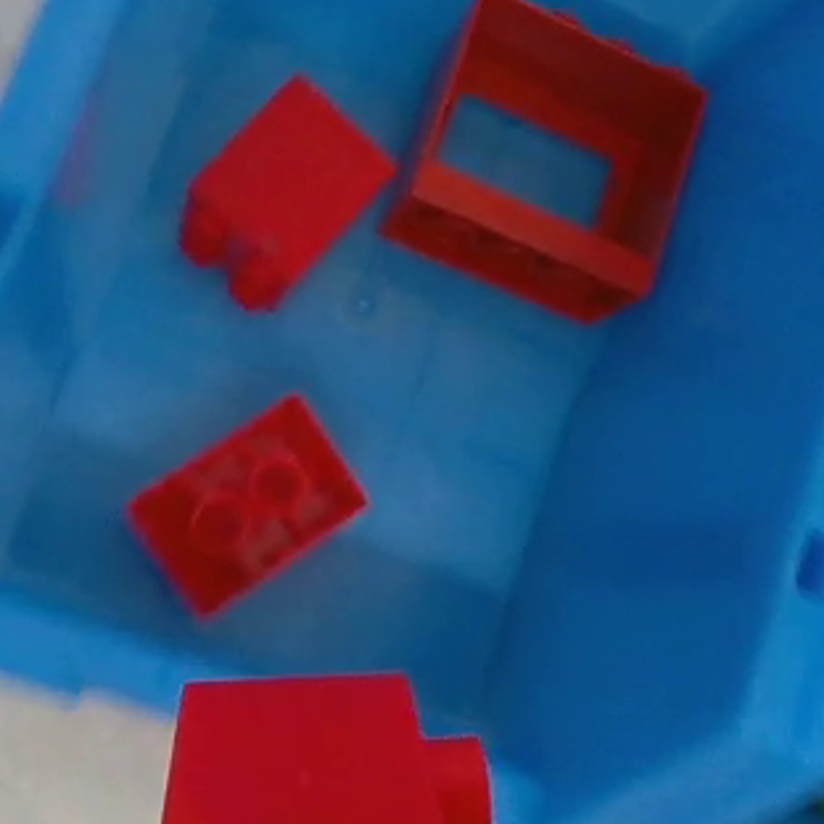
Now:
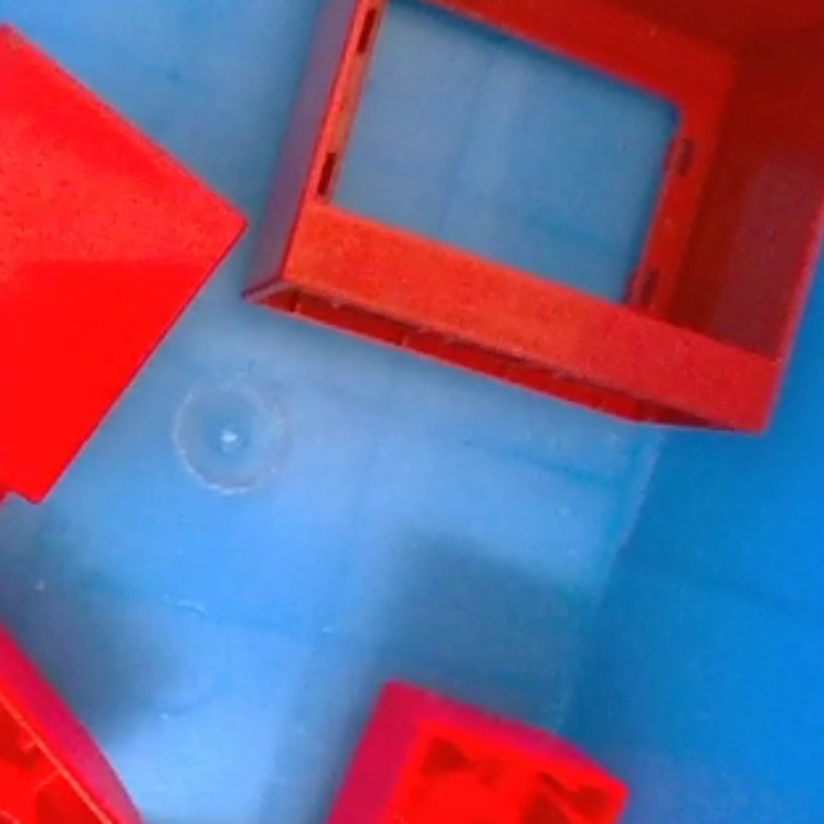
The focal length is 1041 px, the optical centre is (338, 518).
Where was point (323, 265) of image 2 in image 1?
[431, 189]
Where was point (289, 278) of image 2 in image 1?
[413, 196]
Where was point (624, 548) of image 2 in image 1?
[583, 391]
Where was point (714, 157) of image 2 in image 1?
[631, 185]
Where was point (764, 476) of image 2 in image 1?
[652, 323]
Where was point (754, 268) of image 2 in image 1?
[647, 227]
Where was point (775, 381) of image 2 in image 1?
[654, 270]
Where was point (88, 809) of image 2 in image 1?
[293, 456]
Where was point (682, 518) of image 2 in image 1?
[613, 362]
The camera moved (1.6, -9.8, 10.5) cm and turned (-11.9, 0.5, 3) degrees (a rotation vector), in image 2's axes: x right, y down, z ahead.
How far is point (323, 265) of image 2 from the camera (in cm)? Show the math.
Match in image 1: (431, 189)
Lens distortion: small
Without the rotation = (431, 189) rotated by (11.9, -0.5, -3) degrees = (405, -74)
Disparity in y = -74 - 265 = -339 px
Pixels from centre = -74 - 518 = -592 px
Depth = (focal length × move down - pixels from centre × move ahead) / disparity = (1041 × (-9.8) - (-592) × 10.5) / (-339) = (-10201.8 - (-6216)) / (-339) = -3985.8 / (-339) = 11.8 cm
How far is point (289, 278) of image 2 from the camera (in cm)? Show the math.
Match in image 1: (413, 196)
Lens distortion: small
Without the rotation = (413, 196) rotated by (11.9, -0.5, -3) degrees = (386, -65)
Disparity in y = -65 - 278 = -343 px
Pixels from centre = -65 - 518 = -583 px
Depth = (focal length × move down - pixels from centre × move ahead) / disparity = (1041 × (-9.8) - (-583) × 10.5) / (-343) = (-10201.8 - (-6121.5)) / (-343) = -4080.3 / (-343) = 11.9 cm
